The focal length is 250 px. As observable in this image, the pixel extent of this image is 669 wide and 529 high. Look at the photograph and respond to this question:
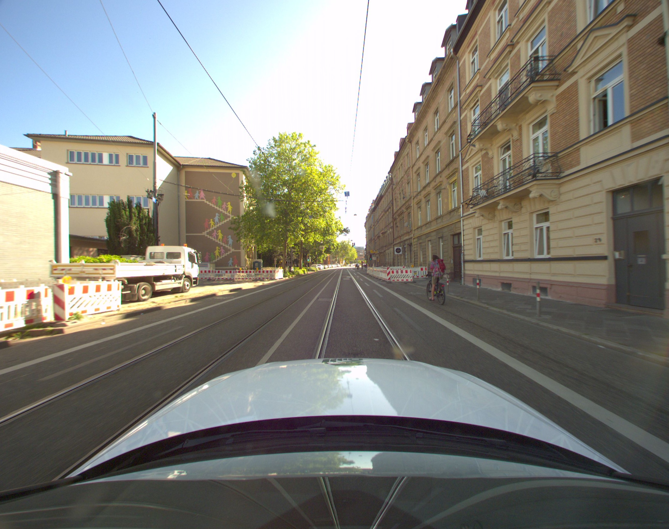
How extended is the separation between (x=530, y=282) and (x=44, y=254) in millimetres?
20077

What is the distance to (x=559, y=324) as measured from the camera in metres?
5.77

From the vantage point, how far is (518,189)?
31.1ft

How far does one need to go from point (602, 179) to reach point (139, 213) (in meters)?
23.2

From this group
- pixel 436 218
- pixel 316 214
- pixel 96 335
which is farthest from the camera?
pixel 316 214

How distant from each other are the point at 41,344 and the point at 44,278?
26.3 feet

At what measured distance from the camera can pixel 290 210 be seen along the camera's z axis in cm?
2725

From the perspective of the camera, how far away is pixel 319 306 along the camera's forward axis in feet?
29.7

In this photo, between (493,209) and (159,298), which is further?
(493,209)

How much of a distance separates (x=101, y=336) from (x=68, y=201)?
31.7 ft

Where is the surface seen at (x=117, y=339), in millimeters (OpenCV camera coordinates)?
(-4743, 1606, 5357)

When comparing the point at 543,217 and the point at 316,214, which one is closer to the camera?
the point at 543,217

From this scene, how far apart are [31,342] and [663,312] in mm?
14369

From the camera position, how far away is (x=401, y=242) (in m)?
32.5

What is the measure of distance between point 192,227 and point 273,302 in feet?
87.6

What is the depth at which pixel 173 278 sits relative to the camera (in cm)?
1310

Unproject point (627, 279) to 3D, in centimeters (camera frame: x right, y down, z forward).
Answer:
(800, 46, 696)

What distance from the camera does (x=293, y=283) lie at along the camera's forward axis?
19741 millimetres

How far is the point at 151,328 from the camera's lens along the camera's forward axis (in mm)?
6309

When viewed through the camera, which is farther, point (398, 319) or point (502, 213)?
point (502, 213)

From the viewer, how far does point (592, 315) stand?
20.8 feet

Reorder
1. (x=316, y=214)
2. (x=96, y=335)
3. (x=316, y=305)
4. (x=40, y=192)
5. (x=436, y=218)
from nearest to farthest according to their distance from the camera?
(x=96, y=335)
(x=316, y=305)
(x=40, y=192)
(x=436, y=218)
(x=316, y=214)

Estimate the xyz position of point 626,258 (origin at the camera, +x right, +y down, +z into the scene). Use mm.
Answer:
(7986, -130, 6962)
